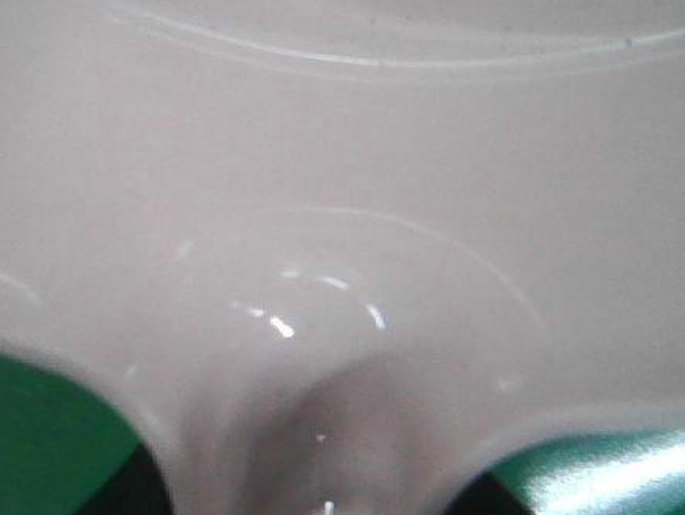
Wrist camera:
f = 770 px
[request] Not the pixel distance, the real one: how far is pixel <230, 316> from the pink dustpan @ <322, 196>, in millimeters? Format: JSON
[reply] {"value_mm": 41}
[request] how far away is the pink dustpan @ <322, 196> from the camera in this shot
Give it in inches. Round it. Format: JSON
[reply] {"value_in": 6}
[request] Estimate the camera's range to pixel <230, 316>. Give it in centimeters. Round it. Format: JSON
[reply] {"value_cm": 12}
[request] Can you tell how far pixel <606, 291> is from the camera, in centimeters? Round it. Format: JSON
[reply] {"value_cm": 12}
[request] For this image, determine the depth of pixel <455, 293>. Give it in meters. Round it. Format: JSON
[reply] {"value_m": 0.12}
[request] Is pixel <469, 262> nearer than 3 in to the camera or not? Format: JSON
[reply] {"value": false}
